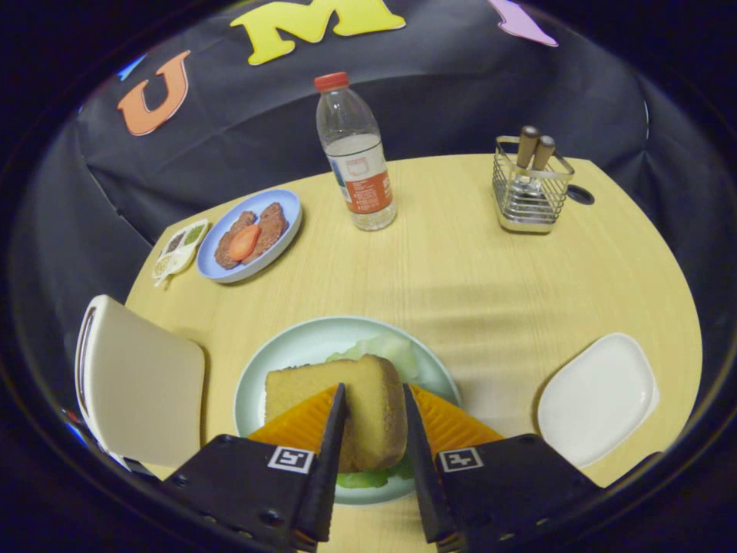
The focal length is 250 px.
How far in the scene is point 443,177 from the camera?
0.38 m

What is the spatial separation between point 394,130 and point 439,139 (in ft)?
0.36

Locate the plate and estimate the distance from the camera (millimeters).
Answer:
[287, 346], 222 millimeters

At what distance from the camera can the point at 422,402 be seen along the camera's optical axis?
11.3 centimetres

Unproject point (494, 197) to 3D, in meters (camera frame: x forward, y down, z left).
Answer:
(0.304, -0.132, -0.179)

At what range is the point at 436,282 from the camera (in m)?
0.26

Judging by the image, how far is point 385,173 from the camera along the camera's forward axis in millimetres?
259

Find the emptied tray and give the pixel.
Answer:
[597, 399]

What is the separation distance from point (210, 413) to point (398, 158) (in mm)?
672

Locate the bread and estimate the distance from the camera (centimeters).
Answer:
(371, 410), 12.0 centimeters

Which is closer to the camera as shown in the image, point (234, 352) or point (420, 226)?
point (234, 352)

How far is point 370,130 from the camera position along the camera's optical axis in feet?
0.68

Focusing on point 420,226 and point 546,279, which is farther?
point 420,226

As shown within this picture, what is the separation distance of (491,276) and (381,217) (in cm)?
15.6

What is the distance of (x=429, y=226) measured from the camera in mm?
310

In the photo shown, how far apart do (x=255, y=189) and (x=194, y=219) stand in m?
0.20

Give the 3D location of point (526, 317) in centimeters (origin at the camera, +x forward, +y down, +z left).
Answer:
(20.4, 4.6, -15.5)

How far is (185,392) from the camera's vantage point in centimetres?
18.9

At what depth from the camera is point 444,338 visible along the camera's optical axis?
0.21 m

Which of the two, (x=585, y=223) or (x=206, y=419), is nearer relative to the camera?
(x=206, y=419)
